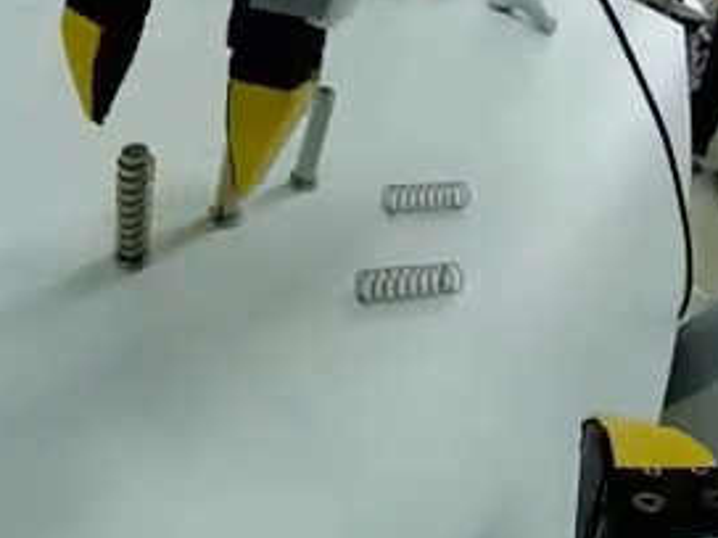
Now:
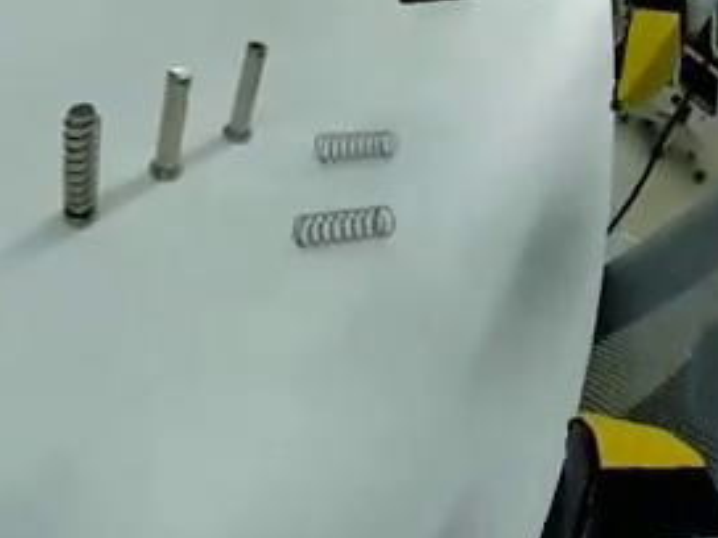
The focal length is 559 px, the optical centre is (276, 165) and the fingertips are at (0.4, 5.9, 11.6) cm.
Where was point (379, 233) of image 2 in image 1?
[446, 291]
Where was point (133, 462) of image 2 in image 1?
[165, 513]
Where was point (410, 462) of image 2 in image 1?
[459, 530]
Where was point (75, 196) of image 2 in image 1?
[127, 239]
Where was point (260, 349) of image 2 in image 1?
[310, 408]
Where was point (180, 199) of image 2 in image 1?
[239, 247]
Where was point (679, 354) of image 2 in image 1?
out of view
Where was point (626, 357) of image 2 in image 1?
[696, 423]
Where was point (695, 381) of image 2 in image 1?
out of view
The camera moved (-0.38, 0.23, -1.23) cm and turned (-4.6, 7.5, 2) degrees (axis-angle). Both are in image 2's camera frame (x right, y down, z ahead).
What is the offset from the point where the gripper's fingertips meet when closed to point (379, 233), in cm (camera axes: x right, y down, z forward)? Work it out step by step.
Same point in image 1: (446, 291)
Lens distortion: too large to triangulate
Depth by eye ≈ 28.0 cm
Right of the camera ≈ 5.3 cm
Down from the camera ≈ 3.5 cm
Offset = (right, down, depth) - fingertips = (5.3, 3.5, 28.0) - (0.4, 5.9, 11.6) = (4.9, -2.4, 16.4) cm
Between the fingers? no
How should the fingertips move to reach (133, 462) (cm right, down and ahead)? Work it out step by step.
Same point in image 1: (165, 513)
Lens distortion: too large to triangulate
Depth by eye ≈ 16.2 cm
Right of the camera ≈ -4.7 cm
Down from the camera ≈ 9.8 cm
Offset = (right, down, depth) - fingertips = (-4.7, 9.8, 16.2) - (0.4, 5.9, 11.6) = (-5.1, 3.9, 4.6) cm
Between the fingers? no
